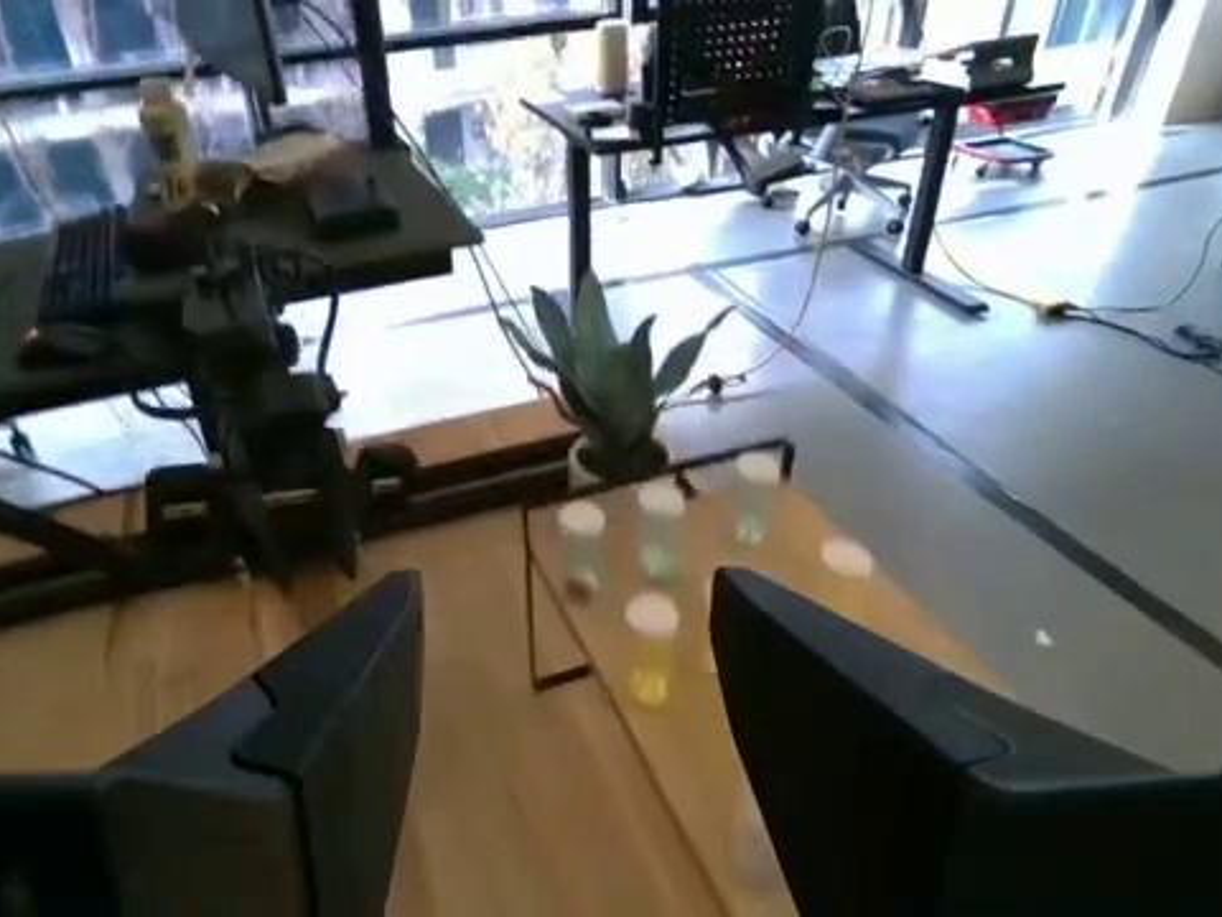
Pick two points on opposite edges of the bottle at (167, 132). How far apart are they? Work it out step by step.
Physical size ≈ 19.0 cm
Edge pixels: (153, 77), (187, 205)
Size in pixels = sqrt((187 - 153)^2 + (205 - 77)^2) = 132 px
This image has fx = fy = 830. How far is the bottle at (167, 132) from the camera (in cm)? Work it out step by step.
Distance = focal length * physical size / size in pixels = 830 * 19.0 / 132 = 119.5 cm
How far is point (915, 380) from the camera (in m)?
2.582
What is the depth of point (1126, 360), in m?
2.595
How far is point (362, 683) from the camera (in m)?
0.074
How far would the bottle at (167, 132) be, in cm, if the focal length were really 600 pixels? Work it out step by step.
Distance = focal length * physical size / size in pixels = 600 * 19.0 / 132 = 86.4 cm
